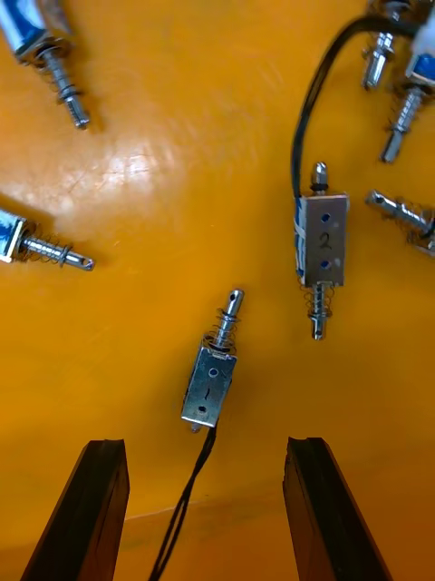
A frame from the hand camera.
The distance from the camera to the point at column 69, row 153 is 0.12 m.
Relative to the camera, the point at column 175, row 212 sits at a depth of 0.13 m.
The photo places the point at column 274, row 140 at a depth of 0.12 m.
